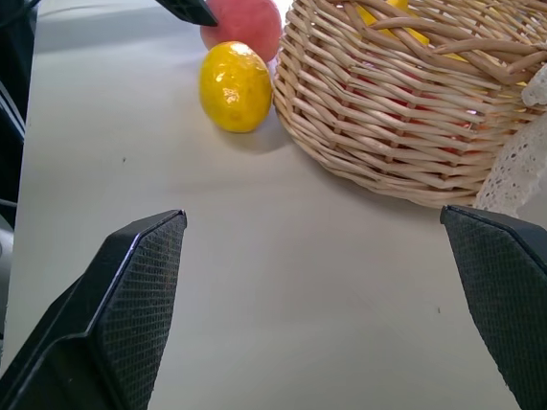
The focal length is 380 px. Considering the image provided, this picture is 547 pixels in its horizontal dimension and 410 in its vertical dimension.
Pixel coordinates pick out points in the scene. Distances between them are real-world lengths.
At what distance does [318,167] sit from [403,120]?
0.236ft

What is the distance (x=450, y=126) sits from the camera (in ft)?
0.62

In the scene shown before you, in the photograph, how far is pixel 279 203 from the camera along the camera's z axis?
0.751ft

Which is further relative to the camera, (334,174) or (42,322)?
(334,174)

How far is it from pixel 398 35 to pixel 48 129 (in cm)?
23.6

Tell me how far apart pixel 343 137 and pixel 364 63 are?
0.141 feet

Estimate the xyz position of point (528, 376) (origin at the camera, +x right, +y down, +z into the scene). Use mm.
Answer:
(46, 31, 66)

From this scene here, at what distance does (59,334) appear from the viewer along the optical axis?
0.06 m

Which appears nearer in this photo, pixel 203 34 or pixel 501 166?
pixel 501 166

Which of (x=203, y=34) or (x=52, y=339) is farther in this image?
(x=203, y=34)

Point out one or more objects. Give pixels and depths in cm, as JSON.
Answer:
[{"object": "lemon", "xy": [234, 85], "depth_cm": 25.2}]

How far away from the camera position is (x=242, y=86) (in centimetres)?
25.4

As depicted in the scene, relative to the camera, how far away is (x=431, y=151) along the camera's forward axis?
203mm

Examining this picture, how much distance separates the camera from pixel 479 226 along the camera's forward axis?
8.2cm

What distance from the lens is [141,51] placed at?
0.35 m

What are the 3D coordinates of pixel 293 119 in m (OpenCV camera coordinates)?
(0.013, -0.055, 0.243)

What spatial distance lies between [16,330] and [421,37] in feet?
0.74

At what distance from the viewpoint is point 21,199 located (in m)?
0.22
